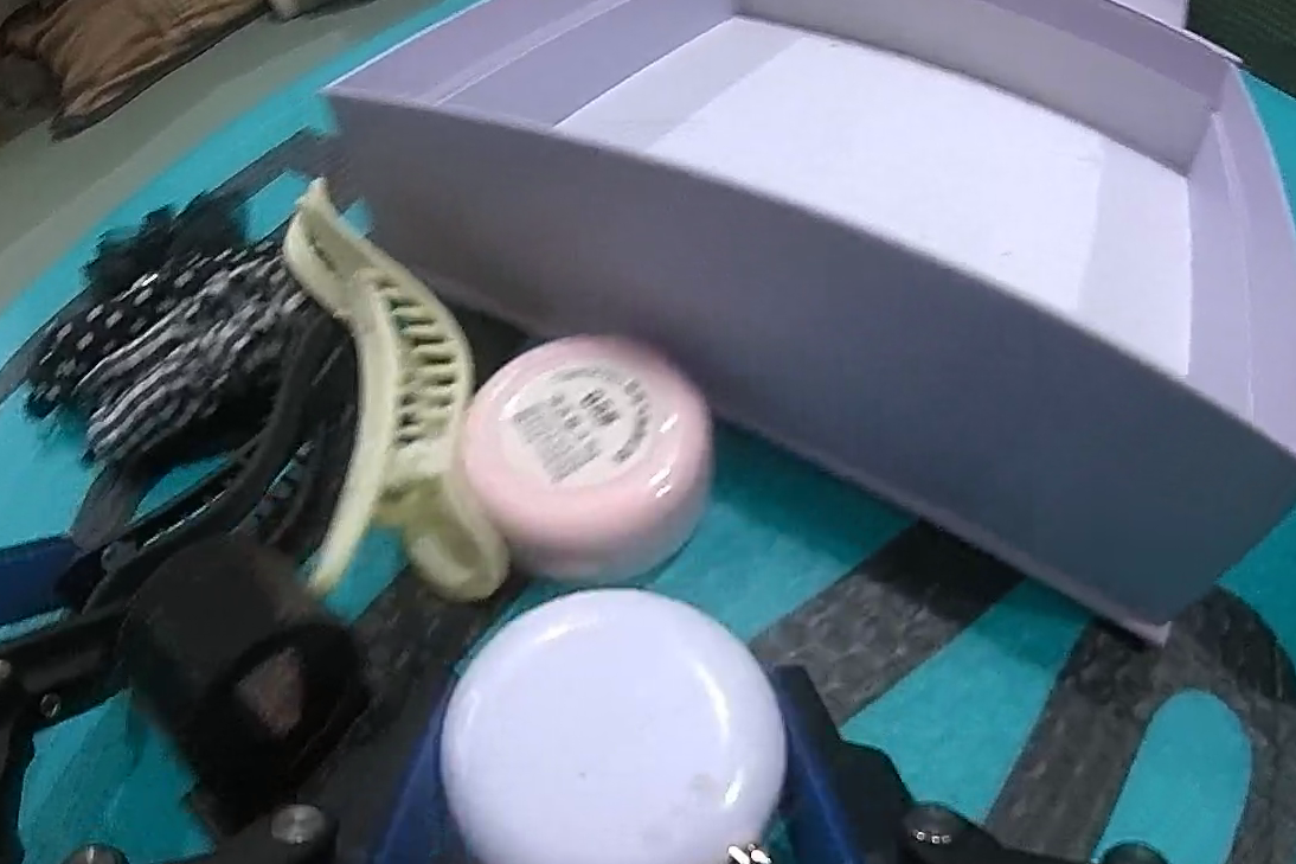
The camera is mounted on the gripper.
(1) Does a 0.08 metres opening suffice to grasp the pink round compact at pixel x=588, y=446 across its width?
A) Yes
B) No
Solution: A)
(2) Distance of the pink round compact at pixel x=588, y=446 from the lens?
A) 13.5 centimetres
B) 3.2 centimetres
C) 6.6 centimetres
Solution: A)
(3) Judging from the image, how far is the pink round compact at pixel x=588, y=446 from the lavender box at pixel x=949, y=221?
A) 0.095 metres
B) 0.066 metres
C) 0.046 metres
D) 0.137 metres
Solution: D)
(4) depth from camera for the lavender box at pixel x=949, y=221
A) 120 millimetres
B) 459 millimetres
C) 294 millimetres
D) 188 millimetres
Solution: D)
